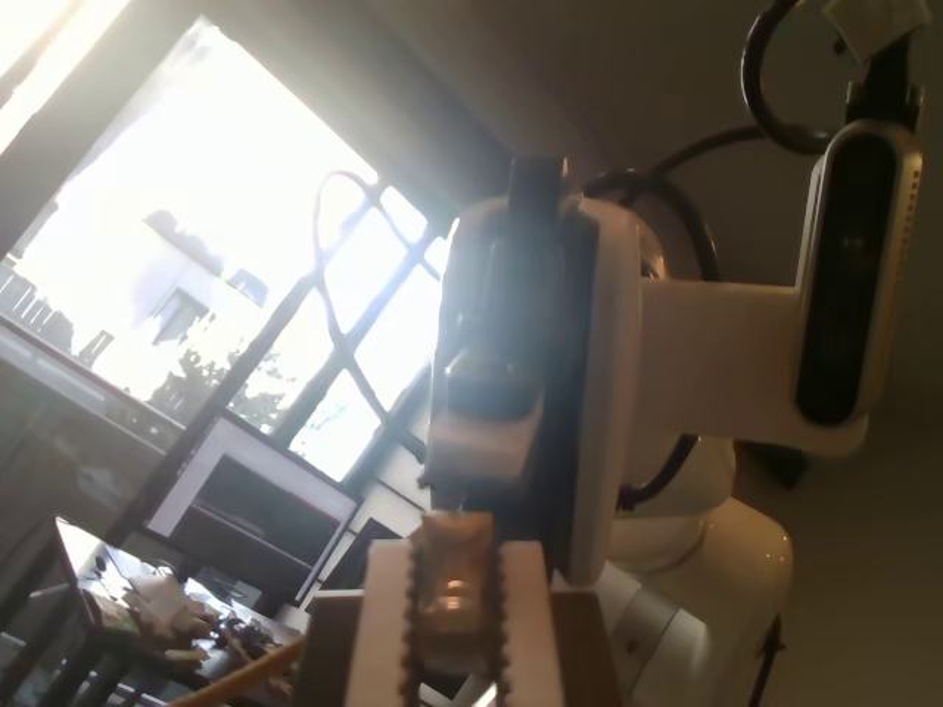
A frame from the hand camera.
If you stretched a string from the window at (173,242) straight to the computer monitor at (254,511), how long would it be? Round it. roughly 116 cm
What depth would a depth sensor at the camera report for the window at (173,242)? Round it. roughly 307 cm
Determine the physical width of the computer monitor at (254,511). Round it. roughly 35 cm
